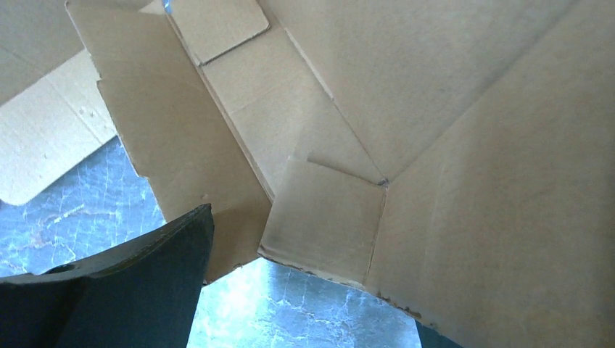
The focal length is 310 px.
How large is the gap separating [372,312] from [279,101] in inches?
5.06

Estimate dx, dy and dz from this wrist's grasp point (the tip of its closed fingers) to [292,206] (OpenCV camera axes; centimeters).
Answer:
(-0.5, -0.1, 0.9)

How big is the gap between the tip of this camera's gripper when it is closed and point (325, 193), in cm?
1.8

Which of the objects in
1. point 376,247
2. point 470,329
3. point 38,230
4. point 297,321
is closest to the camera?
point 470,329

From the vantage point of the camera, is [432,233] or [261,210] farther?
[261,210]

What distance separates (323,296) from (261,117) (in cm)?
10.8

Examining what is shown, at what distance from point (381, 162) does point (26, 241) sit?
0.257 m

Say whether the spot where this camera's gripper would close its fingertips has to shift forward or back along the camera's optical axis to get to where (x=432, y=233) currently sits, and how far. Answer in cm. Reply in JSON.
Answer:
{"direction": "back", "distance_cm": 4.4}

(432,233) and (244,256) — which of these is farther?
(244,256)

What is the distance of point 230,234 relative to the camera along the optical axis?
0.154 meters

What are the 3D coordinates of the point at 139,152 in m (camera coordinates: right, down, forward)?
(-0.081, -0.011, 0.153)

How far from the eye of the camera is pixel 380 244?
146 millimetres

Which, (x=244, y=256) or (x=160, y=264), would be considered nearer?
(x=160, y=264)

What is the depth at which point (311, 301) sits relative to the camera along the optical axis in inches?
7.09

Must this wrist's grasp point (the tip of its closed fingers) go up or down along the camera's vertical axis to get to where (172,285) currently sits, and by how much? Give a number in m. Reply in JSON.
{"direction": "down", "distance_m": 0.020}

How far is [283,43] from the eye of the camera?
0.183m

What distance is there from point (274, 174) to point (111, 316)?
0.348 ft

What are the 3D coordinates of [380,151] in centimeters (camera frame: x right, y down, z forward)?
(3.7, -1.2, 15.8)

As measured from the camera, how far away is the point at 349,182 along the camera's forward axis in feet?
0.532

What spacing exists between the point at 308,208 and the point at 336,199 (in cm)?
1.5

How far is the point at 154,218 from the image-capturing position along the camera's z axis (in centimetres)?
20.8

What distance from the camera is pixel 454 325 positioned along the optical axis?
88 millimetres

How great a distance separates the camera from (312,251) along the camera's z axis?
0.500ft

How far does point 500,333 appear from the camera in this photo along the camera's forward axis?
68mm

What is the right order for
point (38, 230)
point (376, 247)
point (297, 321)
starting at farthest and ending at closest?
point (38, 230) > point (297, 321) > point (376, 247)

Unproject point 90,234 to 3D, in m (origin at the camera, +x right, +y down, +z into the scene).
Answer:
(-0.150, 0.041, 0.216)

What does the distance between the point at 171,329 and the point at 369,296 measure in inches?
4.27
